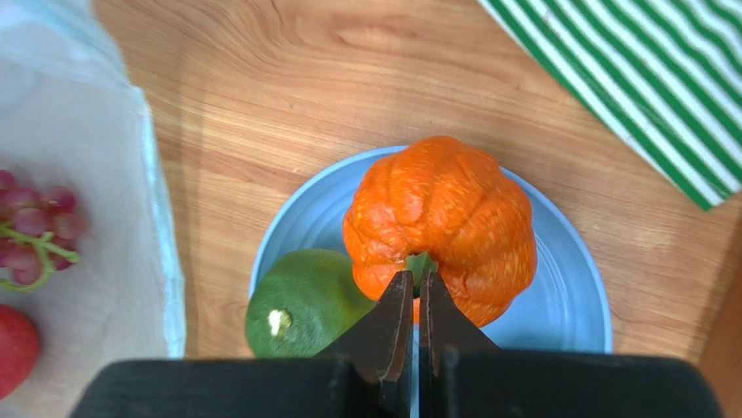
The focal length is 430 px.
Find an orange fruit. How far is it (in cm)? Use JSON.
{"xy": [443, 226], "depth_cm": 15.1}
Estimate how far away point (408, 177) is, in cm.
15.7
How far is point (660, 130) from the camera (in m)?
0.197
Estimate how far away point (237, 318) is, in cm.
28.6
